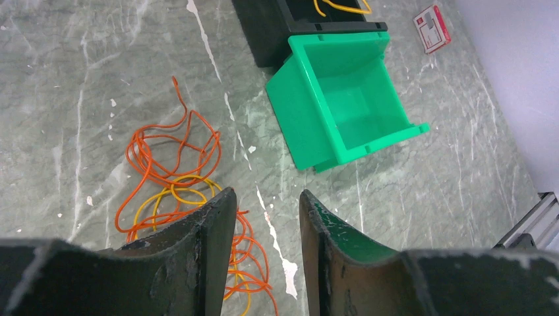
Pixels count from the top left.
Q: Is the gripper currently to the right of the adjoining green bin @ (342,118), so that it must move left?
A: No
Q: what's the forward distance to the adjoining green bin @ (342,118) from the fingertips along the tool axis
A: ~18.7 centimetres
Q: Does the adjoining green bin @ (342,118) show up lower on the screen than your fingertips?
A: No
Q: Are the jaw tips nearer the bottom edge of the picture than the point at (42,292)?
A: No
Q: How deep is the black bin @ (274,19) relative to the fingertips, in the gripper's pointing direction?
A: ~18.2 centimetres
